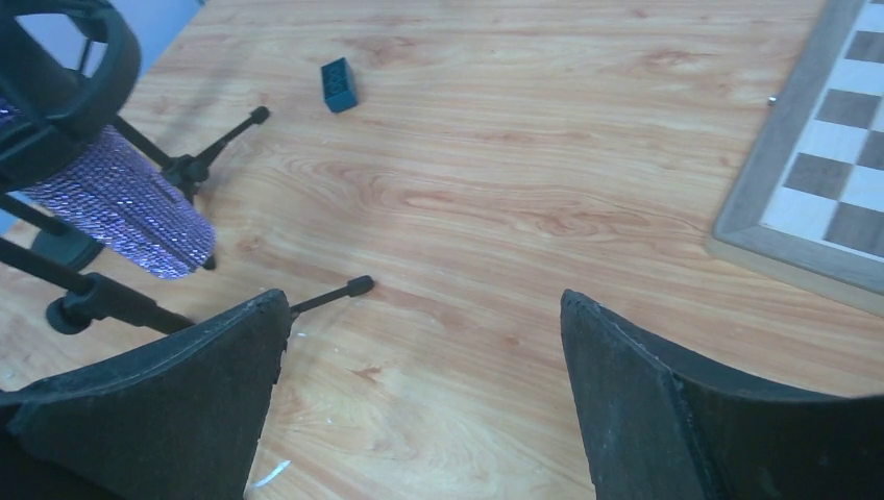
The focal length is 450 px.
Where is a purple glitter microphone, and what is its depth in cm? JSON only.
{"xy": [108, 193], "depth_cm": 15.9}
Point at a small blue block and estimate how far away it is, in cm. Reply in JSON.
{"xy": [339, 85], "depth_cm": 49.3}
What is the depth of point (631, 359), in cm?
9.1
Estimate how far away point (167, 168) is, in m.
0.469
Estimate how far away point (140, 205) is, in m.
0.173
